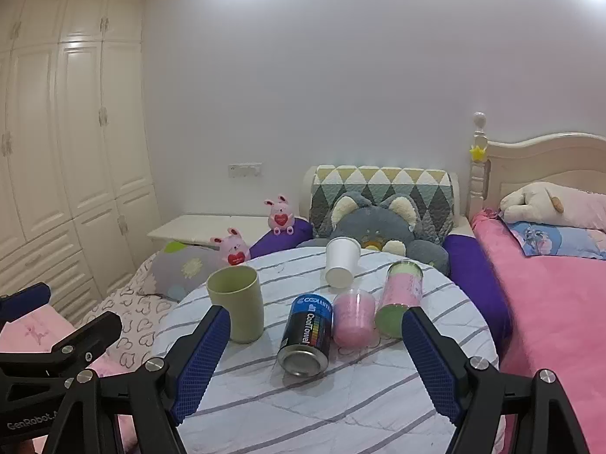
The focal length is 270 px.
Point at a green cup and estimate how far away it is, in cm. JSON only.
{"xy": [236, 303], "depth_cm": 34.7}
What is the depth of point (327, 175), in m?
1.291
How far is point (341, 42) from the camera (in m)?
1.069
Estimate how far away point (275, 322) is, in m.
0.426
